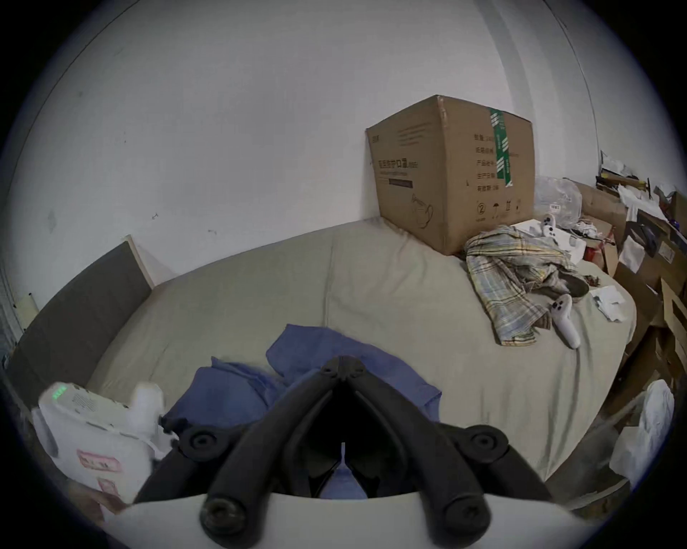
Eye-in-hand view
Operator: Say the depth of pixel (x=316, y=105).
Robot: The camera sees pixel (x=316, y=105) at a depth of 76.7 centimetres.
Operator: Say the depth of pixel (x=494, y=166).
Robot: The camera sees pixel (x=494, y=166) at a depth of 48.8 centimetres.
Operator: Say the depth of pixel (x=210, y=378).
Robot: The camera sees pixel (x=210, y=378) at a depth of 32.5 centimetres.
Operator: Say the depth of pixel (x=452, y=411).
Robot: The camera sees pixel (x=452, y=411) at a depth of 22.0 centimetres.
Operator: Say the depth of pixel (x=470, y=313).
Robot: The camera sees pixel (x=470, y=313) at a depth of 37.5 centimetres.
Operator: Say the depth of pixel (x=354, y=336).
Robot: The camera sees pixel (x=354, y=336) at a depth of 39.2 centimetres.
